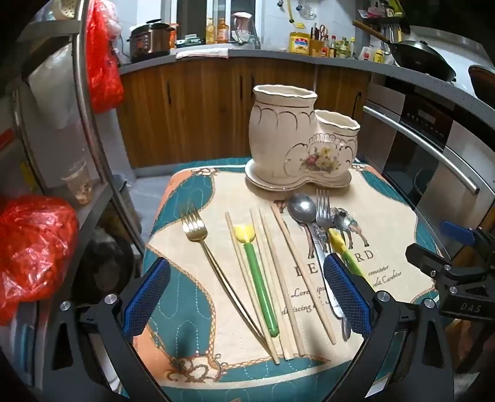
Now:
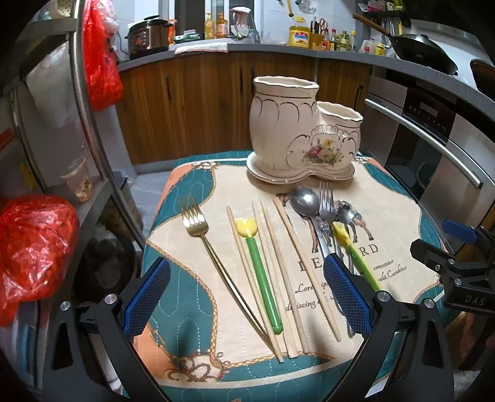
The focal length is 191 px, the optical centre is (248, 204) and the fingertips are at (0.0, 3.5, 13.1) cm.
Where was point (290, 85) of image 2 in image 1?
[289, 95]
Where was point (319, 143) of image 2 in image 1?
[317, 151]
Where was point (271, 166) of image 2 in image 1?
[270, 174]
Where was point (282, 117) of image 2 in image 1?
[281, 126]
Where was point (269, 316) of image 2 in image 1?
[266, 319]
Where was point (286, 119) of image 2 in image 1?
[284, 128]
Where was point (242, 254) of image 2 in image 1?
[240, 260]
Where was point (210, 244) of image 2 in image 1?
[209, 249]
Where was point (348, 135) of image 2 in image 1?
[345, 144]
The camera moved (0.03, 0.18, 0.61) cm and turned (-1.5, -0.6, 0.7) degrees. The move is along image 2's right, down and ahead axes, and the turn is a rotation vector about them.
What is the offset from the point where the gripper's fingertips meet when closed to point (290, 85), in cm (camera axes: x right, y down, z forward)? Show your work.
Same point in image 1: (289, 95)
Lens distortion: too large to triangulate
Depth by eye ≈ 17.6 cm
Right of the camera ≈ 4.6 cm
Down from the camera ≈ -13.0 cm
From the fingertips = (right, down, depth) − fingertips = (4.6, -13.0, 17.6) − (0.0, 3.5, 13.1) = (4.6, -16.5, 4.5) cm
Between the fingers? no
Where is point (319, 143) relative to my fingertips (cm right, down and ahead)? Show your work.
Same point in image 1: (317, 151)
Lens distortion: small
Corrected for the turn = (317, 151) rotated by (1.5, 0.6, -0.7) degrees = (319, 144)
Disparity in y = 144 − 143 = 1 px, too small to triangulate
Depth by eye ≈ 23.6 cm
Right of the camera ≈ 9.7 cm
Down from the camera ≈ -8.2 cm
From the fingertips = (right, down, depth) − fingertips = (9.7, -8.2, 23.6) − (0.0, 3.5, 13.1) = (9.7, -11.7, 10.5) cm
Between the fingers? no
